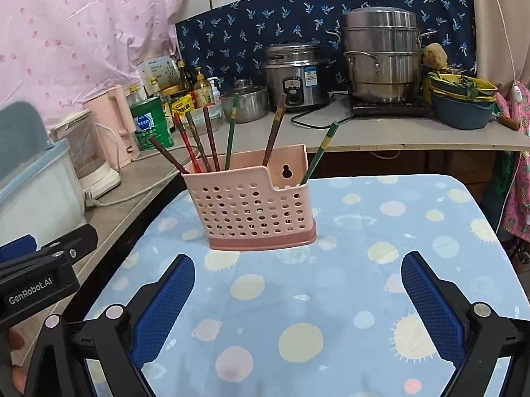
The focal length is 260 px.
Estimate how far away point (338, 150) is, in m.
0.663
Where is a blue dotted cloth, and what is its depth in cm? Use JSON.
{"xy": [307, 344], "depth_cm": 26.3}
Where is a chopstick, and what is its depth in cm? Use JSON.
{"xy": [314, 159], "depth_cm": 33.2}
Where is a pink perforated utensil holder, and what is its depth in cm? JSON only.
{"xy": [251, 207], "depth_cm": 37.8}
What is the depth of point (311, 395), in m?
0.206
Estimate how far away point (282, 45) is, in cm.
86.1
